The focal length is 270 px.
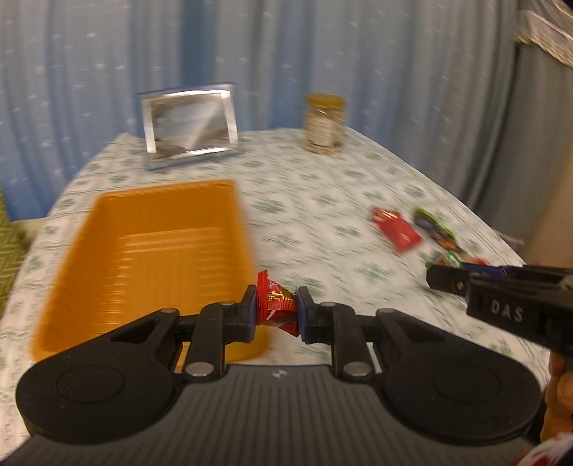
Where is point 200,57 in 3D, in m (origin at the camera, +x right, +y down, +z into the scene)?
(-0.267, -0.547, 0.682)

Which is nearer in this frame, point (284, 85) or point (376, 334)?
point (376, 334)

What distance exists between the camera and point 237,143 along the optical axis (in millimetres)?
580

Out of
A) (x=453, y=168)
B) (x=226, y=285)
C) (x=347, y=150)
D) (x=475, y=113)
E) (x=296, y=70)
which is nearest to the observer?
(x=226, y=285)

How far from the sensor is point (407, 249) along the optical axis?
36.1 centimetres

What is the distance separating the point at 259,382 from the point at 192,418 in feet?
0.063

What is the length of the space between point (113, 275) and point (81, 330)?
0.103 m

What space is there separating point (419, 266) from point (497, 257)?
17.7 cm

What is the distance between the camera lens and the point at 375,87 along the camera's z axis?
0.883 metres

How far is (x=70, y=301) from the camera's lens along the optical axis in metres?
0.203

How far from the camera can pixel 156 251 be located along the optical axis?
33.7 cm

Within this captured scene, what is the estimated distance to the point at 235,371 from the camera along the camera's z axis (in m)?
0.060

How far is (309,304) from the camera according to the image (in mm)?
111

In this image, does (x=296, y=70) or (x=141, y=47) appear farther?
(x=296, y=70)

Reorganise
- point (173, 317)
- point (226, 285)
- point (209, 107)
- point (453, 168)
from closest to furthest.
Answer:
1. point (173, 317)
2. point (226, 285)
3. point (209, 107)
4. point (453, 168)

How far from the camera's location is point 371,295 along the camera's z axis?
302 mm

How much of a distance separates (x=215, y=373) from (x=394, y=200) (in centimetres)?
48.6

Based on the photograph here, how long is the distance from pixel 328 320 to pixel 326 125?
577 mm

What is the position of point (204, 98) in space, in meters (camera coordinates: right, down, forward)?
(-0.180, -0.294, 0.520)

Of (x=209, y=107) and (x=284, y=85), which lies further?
(x=284, y=85)

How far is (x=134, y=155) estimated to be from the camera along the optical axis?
591 millimetres

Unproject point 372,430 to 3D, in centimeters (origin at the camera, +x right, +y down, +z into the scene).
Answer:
(1.7, 3.9, 4.1)

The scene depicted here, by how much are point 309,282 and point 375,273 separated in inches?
3.45
